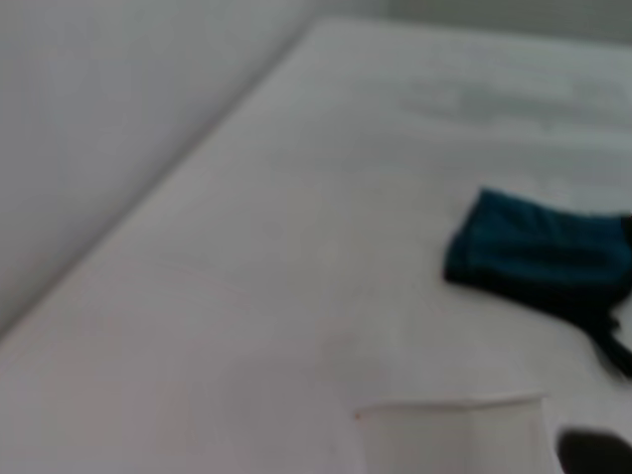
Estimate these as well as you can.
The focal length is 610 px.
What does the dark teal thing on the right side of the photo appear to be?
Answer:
It appears to be a piece of fabric or a soft pouch with a black strap-like end.
Can you measure the spot at [77, 463] to the spot at [615, 150], in m? Number only.
Answer:
0.488
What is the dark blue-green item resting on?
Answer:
It is resting on a flat, whitish surface.
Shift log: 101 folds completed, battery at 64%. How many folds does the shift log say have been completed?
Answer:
101 folds
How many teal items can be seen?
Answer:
One
